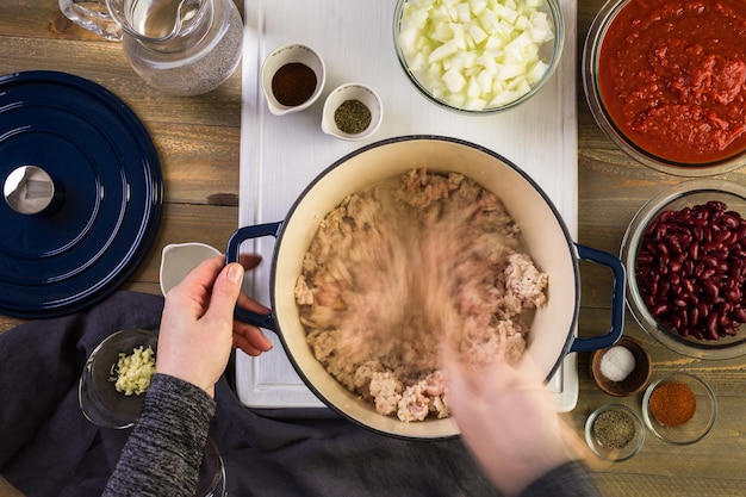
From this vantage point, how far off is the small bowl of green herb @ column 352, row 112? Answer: Depth: 103 centimeters.
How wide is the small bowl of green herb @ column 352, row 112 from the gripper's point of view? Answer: I'd put it at 6 centimeters.
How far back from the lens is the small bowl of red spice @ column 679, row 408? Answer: Estimated at 105 centimeters.
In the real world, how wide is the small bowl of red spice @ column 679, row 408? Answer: Looks like 7 centimeters.
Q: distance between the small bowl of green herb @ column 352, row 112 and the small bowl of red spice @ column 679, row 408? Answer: Roughly 43 centimeters in a straight line.
